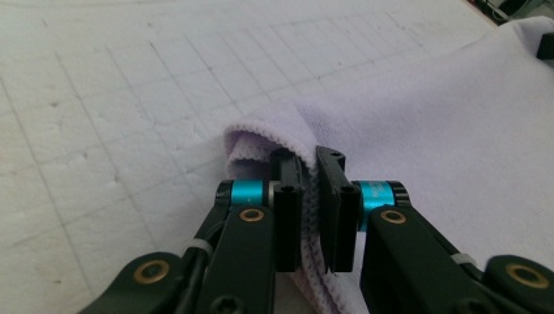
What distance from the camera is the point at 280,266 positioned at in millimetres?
77

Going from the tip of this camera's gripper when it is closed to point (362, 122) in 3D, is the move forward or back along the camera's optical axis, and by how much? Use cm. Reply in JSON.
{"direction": "forward", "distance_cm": 3.6}

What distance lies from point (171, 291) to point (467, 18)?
1.387ft

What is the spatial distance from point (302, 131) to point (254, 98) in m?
0.05

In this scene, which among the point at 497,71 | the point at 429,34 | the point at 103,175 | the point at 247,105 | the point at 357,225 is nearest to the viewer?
the point at 357,225

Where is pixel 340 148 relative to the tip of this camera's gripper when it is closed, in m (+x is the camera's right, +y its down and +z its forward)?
(0.021, -0.012, 0.024)

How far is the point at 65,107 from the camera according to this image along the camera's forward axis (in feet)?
0.35

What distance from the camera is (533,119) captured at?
240 mm

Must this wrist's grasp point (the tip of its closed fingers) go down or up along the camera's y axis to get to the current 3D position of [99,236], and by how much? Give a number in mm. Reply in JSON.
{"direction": "down", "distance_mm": 18}

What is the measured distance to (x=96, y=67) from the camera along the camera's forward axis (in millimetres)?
122

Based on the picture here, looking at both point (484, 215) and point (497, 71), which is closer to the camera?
point (484, 215)

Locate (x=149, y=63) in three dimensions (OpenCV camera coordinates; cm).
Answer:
(-6.0, -4.4, 13.3)

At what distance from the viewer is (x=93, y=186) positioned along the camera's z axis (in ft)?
0.32

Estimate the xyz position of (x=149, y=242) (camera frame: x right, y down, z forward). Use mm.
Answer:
(-42, 28, 93)

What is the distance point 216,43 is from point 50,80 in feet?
0.26

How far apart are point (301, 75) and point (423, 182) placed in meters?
0.09

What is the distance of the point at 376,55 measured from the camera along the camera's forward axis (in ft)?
0.70

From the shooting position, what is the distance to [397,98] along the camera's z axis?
0.557 feet

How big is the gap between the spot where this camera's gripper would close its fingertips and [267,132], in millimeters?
27

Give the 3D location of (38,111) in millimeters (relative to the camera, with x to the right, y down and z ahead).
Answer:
(-88, -17, 103)

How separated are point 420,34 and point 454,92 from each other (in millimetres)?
89

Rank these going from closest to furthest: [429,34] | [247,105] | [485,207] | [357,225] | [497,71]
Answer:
[357,225] < [247,105] < [485,207] < [497,71] < [429,34]

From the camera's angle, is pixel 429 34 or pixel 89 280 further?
pixel 429 34

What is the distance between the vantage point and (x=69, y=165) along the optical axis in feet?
0.32

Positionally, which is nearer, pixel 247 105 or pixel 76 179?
pixel 76 179

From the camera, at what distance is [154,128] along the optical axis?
11.6cm

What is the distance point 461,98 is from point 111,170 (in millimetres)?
227
